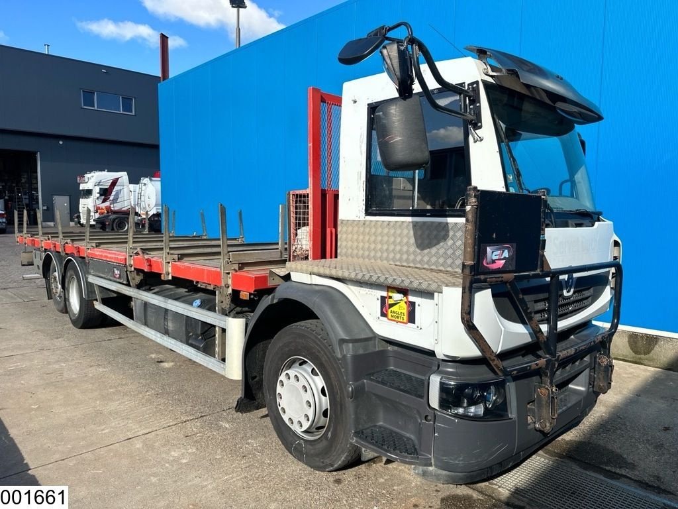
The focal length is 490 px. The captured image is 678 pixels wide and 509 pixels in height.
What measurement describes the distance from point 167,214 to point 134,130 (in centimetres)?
3117

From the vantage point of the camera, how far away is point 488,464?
253 cm

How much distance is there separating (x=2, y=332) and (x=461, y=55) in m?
7.91

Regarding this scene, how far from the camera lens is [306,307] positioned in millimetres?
3439

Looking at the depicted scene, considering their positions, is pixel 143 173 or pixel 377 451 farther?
pixel 143 173

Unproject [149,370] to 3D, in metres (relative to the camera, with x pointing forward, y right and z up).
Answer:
(5.54, -2.13, -1.30)

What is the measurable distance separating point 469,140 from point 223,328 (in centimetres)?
254

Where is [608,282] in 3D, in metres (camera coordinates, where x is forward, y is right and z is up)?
(3.52, 1.93, -0.20)

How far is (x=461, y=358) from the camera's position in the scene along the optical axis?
251cm

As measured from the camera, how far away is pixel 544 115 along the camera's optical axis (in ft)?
10.4

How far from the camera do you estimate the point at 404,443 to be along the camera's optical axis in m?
2.65

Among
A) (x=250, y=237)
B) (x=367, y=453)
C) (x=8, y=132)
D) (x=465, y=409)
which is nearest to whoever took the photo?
(x=465, y=409)

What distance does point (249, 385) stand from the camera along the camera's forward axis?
387 centimetres

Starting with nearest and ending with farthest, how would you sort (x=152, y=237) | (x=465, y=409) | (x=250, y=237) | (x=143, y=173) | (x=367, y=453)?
(x=465, y=409) < (x=367, y=453) < (x=152, y=237) < (x=250, y=237) < (x=143, y=173)

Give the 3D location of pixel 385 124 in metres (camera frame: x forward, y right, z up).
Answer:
(2.53, 0.24, 0.66)

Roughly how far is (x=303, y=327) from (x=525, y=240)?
1.49 metres

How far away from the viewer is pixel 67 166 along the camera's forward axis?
31375mm

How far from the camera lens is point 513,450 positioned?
259cm

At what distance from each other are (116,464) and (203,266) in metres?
1.72

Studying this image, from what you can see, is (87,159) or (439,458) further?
(87,159)

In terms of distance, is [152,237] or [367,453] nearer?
[367,453]

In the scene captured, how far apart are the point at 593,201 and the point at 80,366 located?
5.45 m

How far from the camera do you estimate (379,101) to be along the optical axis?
3.15 m
